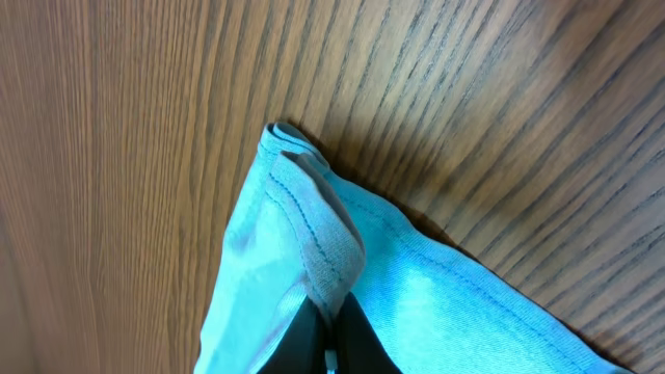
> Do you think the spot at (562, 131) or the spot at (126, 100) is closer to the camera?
Pretty sure it's the spot at (562, 131).
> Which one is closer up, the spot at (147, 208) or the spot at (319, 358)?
The spot at (319, 358) is closer to the camera.
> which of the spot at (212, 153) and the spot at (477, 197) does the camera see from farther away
The spot at (212, 153) lies farther out.
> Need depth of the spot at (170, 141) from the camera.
It's about 19.6 cm away.
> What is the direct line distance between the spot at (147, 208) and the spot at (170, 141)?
Estimated: 6.6 cm.
